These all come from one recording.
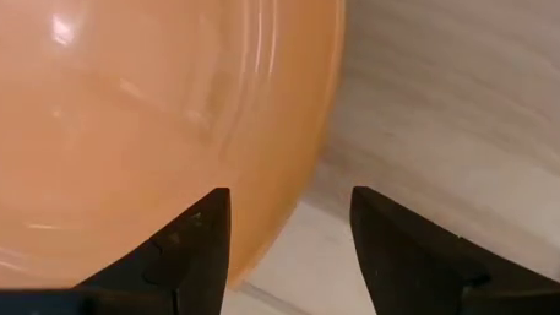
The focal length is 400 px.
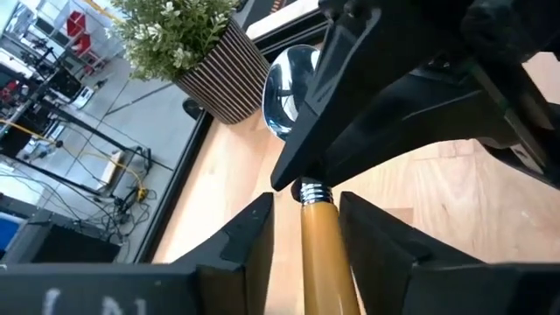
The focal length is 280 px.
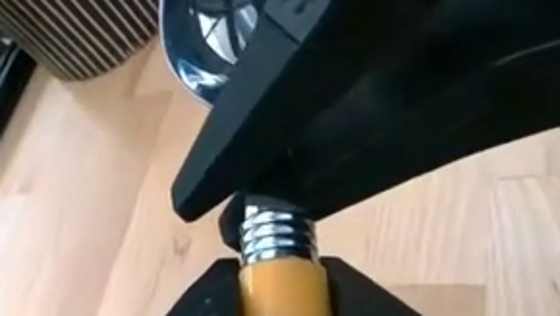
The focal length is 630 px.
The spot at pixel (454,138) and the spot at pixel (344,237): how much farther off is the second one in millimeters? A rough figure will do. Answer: 166 mm.
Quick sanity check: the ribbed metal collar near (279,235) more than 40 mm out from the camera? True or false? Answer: True.
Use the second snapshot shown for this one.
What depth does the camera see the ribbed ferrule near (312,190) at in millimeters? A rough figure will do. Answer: 115 mm.
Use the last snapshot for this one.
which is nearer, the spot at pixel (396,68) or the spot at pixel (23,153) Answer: The spot at pixel (396,68).
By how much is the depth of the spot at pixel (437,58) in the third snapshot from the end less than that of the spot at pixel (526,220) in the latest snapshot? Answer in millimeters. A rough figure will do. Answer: 118 mm.
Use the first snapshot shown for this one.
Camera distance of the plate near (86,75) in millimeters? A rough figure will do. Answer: 156 mm.
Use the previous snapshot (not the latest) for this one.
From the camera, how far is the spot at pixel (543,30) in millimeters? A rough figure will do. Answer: 85 mm.
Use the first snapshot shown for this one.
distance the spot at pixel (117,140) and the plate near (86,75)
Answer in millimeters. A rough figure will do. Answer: 29 mm.
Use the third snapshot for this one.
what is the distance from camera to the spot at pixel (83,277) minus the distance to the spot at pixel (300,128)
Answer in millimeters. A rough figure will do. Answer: 229 mm.
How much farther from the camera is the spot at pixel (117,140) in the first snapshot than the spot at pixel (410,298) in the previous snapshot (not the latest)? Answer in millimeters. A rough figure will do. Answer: 102 mm.
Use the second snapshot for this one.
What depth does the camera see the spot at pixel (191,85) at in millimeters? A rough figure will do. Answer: 411 mm.
